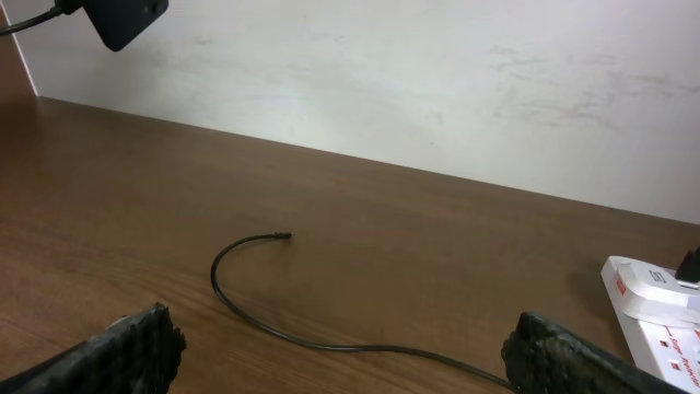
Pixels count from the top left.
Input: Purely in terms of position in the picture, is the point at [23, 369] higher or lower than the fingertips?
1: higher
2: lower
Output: 2
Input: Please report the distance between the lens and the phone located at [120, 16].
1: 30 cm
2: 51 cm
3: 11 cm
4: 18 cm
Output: 1
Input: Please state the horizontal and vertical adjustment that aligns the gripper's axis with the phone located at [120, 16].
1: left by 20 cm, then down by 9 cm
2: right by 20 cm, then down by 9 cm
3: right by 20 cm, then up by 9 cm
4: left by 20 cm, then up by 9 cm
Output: 4
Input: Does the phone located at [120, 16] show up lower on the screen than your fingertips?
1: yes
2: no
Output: 2
